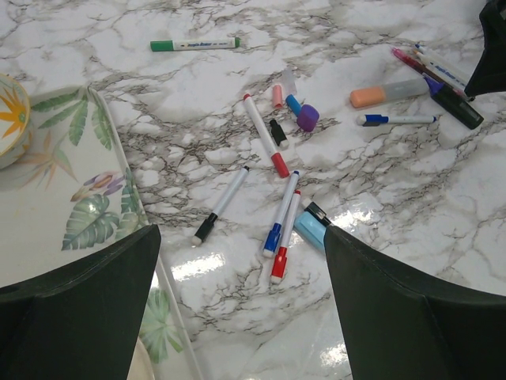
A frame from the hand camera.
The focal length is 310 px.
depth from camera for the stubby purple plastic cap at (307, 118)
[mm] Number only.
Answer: 383
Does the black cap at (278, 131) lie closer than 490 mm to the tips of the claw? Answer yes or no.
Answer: Yes
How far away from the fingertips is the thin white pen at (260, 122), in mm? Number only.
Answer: 270
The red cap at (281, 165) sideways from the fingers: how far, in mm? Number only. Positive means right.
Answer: 38
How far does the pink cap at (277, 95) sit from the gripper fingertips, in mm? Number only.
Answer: 303
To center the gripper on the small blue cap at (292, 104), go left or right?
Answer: right
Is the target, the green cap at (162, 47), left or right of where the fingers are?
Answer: left
